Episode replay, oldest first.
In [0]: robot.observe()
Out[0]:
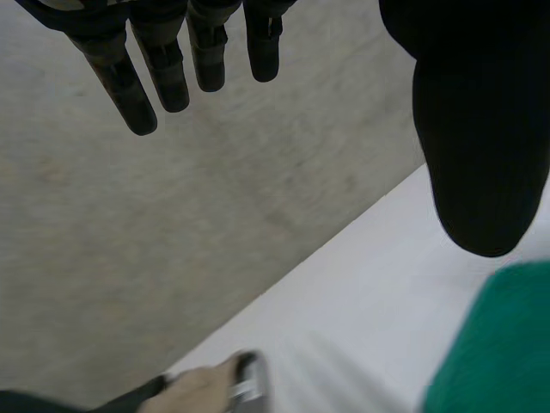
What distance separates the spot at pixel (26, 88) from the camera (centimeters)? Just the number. 55.6
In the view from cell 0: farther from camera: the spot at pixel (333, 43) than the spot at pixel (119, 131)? yes
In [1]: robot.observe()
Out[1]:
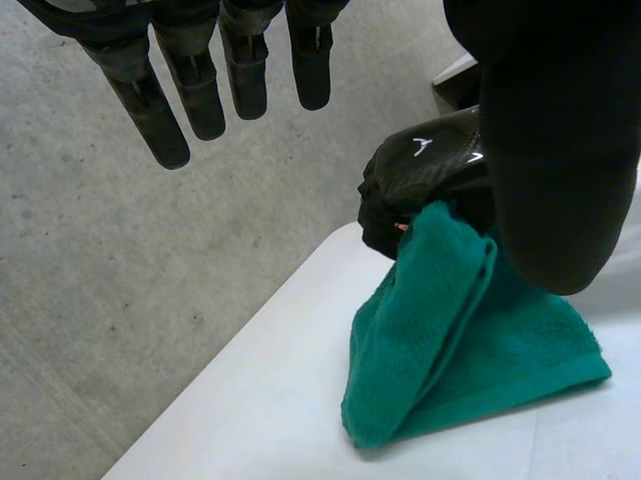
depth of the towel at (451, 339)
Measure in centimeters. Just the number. 28.5
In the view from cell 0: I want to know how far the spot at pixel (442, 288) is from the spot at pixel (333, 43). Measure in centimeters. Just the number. 57.8
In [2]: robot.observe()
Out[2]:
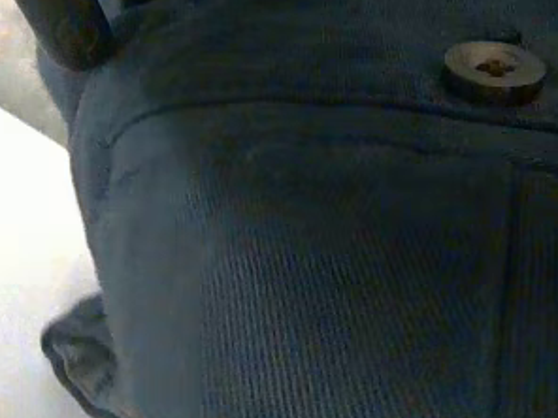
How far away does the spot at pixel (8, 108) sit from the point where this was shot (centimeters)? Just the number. 48.7
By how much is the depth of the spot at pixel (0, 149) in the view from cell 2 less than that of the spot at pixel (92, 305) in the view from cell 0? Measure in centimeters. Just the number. 14.1
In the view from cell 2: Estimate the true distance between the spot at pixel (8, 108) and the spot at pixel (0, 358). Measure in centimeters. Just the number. 17.3
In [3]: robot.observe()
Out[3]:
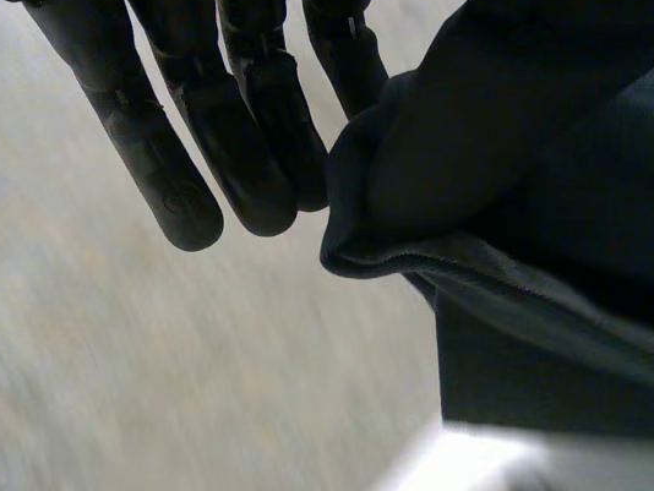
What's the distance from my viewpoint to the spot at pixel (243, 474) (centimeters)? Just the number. 55.4
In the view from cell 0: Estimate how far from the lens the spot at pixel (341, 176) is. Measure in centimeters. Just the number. 73.0
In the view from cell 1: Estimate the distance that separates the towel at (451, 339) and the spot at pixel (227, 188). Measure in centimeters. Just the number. 61.6
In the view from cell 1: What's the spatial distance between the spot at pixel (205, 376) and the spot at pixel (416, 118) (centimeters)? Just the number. 121.0
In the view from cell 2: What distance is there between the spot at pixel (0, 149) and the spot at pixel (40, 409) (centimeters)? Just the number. 15.1
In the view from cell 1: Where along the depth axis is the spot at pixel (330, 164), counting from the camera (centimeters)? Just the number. 105.2
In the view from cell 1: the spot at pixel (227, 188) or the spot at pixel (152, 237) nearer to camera spot at pixel (152, 237)
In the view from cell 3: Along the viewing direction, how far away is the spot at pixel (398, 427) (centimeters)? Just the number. 58.0
